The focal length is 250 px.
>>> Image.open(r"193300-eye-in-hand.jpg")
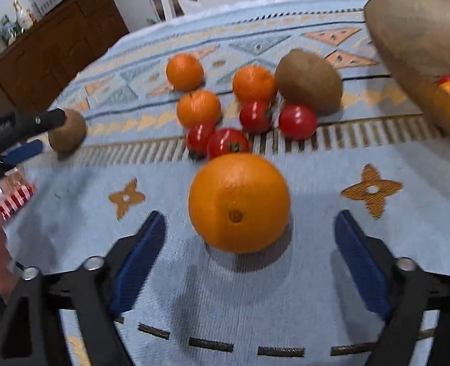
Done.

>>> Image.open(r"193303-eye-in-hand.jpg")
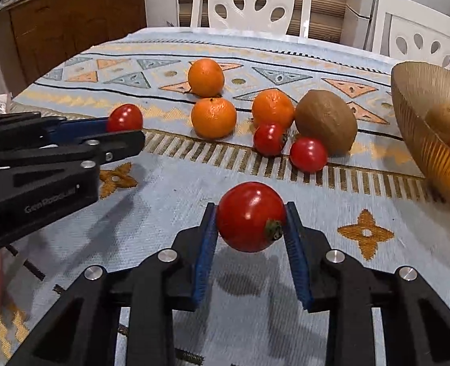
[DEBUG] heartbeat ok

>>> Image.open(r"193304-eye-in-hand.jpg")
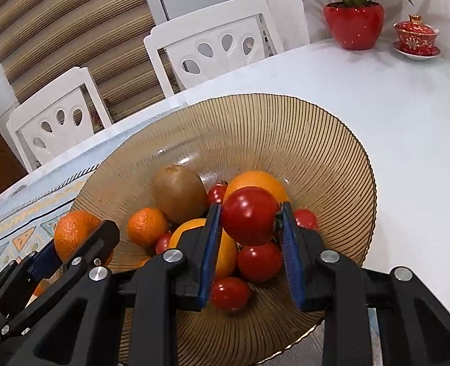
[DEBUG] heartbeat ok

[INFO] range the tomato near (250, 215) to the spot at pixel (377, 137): 0.25 meters
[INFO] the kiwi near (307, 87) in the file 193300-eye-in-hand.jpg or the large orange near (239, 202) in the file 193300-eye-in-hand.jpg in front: the large orange
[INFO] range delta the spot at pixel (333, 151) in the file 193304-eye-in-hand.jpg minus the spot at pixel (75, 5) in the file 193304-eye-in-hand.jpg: -0.94 meters
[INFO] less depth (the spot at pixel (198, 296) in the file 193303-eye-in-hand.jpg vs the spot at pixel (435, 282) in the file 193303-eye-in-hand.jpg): the spot at pixel (198, 296) in the file 193303-eye-in-hand.jpg
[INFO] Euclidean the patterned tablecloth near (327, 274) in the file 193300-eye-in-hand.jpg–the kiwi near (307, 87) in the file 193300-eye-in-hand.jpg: 0.13 meters
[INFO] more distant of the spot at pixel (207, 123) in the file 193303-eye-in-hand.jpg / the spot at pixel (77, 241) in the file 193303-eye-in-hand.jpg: the spot at pixel (207, 123) in the file 193303-eye-in-hand.jpg
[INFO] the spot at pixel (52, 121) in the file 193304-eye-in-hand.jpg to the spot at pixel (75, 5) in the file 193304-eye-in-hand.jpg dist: 1.20 meters
